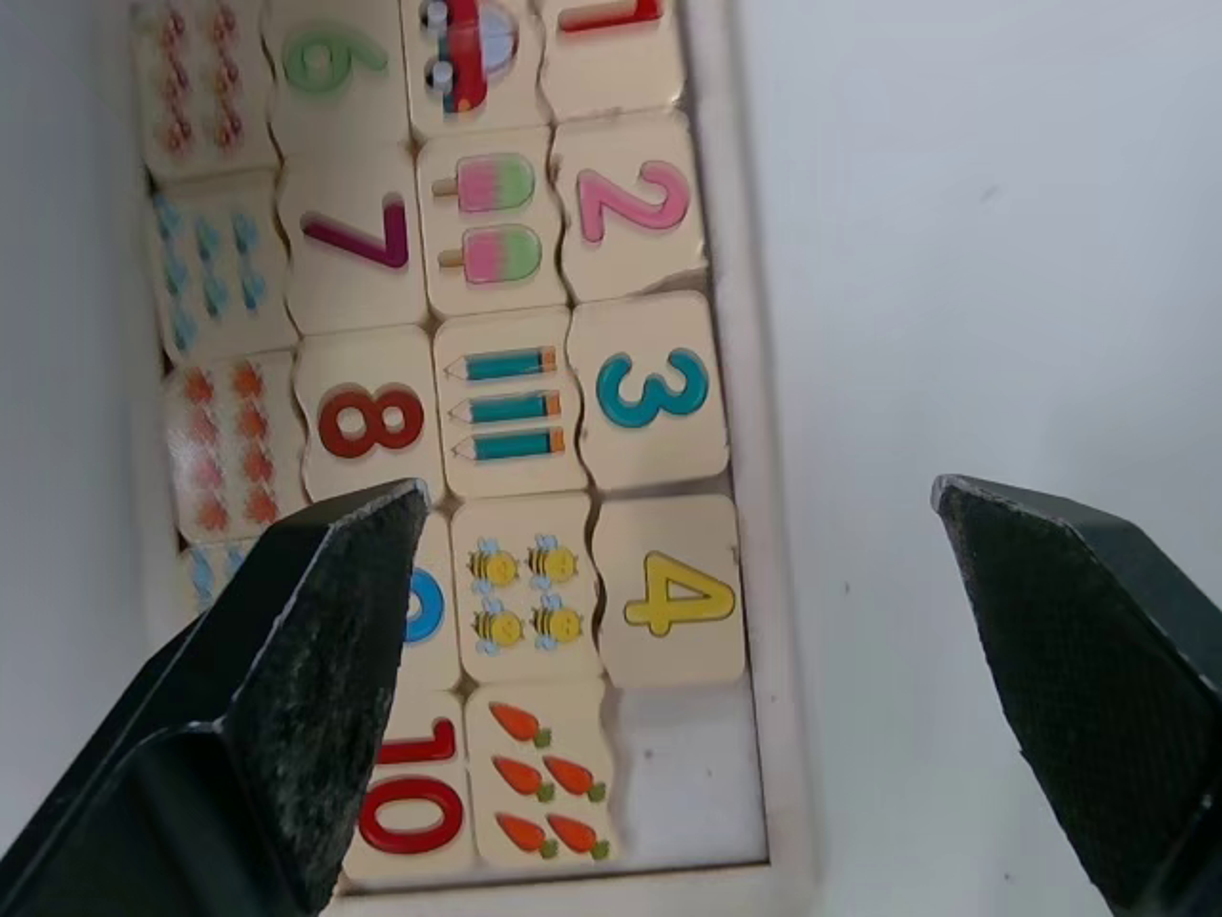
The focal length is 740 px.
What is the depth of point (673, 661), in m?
0.142
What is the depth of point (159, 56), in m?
0.151
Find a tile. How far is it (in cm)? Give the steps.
Position in the image: (663, 553)
Edge pixels: (663, 500), (674, 685)
Apparent size = √((674 − 663)² + (685 − 500)²) = 185 px
Actual size ≈ 3.6 cm
Depth = focal length × actual size ÷ apparent size = 740 × 3.6 ÷ 185 = 14.4 cm
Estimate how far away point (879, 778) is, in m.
0.141
